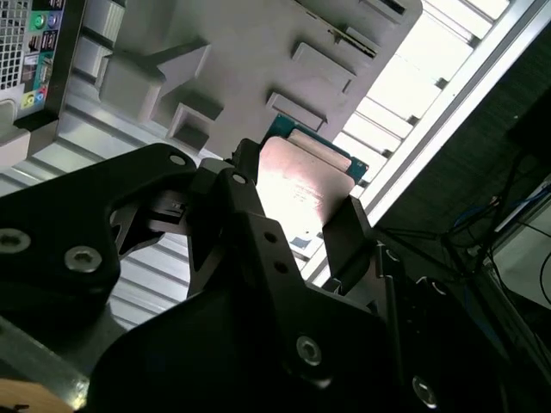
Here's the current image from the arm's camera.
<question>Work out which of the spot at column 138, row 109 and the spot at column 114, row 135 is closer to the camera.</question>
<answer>spot at column 138, row 109</answer>
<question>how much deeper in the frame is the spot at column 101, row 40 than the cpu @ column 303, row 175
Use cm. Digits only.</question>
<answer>15.7</answer>
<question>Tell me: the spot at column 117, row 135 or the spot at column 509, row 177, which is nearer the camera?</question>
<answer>spot at column 117, row 135</answer>
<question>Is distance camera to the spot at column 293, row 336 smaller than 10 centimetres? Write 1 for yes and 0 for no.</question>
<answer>1</answer>
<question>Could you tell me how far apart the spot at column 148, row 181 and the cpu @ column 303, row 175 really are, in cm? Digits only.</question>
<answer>7.4</answer>
